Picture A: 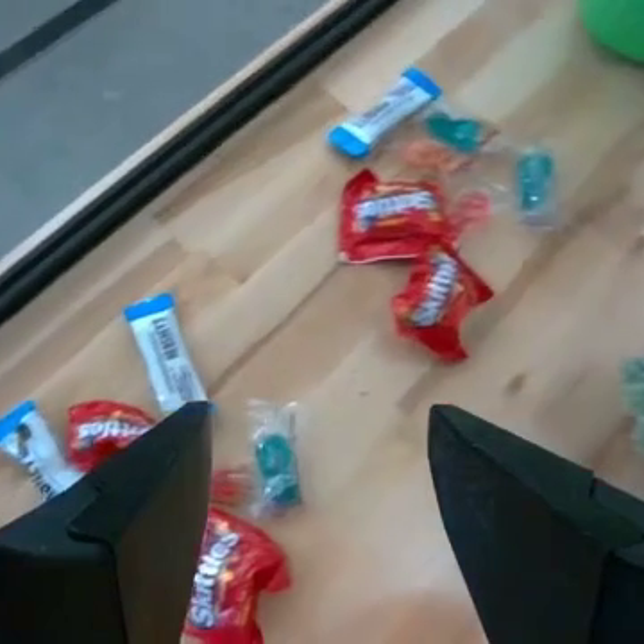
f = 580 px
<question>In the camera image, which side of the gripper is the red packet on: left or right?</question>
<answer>left</answer>
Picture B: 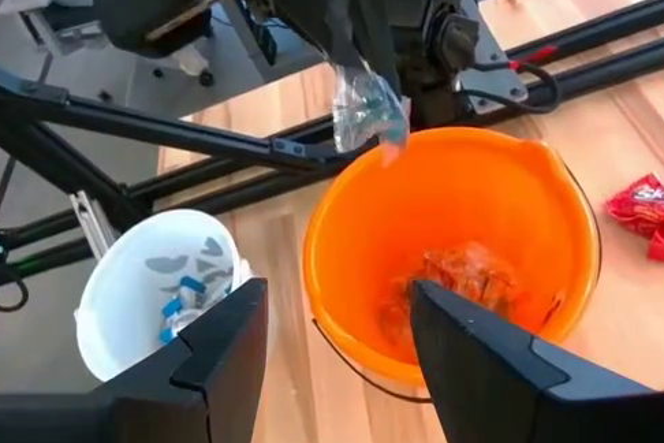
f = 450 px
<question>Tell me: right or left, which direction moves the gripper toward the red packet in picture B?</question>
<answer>right</answer>
